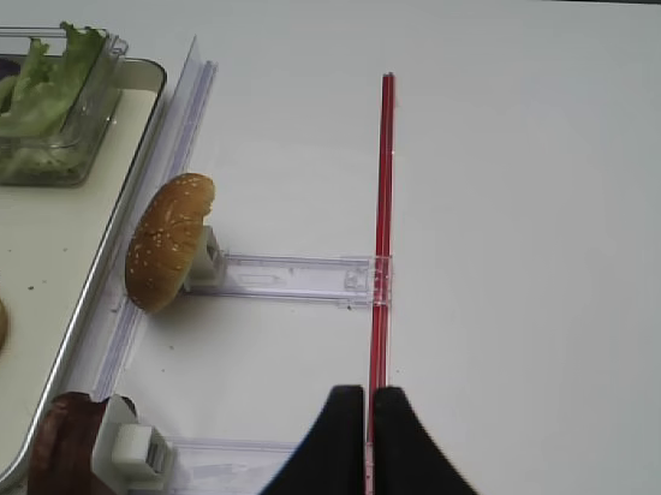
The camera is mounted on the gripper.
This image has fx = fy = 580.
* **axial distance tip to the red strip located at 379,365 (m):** 0.222
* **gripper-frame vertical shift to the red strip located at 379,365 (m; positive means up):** -0.118
